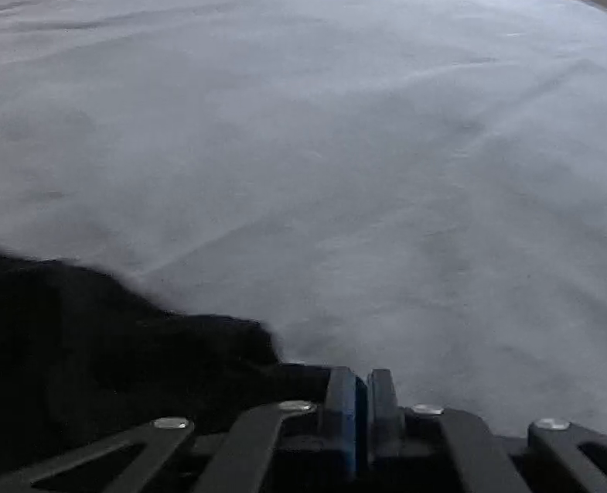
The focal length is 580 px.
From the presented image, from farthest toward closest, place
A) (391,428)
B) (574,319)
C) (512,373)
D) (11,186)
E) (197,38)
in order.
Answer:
(197,38), (11,186), (574,319), (512,373), (391,428)

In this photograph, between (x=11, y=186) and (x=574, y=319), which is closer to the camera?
(x=574, y=319)

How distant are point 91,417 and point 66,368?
1.8 cm

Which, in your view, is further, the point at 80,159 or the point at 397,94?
the point at 397,94

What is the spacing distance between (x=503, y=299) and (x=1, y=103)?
29.9 cm

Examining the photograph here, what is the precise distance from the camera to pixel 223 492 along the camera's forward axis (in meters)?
0.07

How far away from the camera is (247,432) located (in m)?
0.09

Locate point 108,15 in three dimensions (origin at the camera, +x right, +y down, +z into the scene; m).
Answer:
(-0.177, -0.202, 0.463)

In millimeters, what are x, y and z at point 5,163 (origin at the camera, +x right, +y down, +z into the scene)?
(-149, -40, 256)

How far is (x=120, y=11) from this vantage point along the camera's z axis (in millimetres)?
479

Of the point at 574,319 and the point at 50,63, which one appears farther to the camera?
the point at 50,63

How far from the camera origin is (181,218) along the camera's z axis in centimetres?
23.6

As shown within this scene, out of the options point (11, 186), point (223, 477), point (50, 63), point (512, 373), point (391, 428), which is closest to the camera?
point (223, 477)

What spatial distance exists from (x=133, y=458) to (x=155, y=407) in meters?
0.07

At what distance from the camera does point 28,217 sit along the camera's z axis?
225mm

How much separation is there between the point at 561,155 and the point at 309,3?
34.0cm

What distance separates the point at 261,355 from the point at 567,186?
22.2 cm

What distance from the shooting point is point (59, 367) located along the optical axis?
148 millimetres

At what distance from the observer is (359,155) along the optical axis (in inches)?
11.75

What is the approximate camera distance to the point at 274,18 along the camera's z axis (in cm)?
50.3

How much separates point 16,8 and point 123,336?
469 millimetres

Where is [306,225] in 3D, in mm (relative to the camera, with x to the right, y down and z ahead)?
(1, -9, 242)

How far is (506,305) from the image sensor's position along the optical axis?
8.40 inches
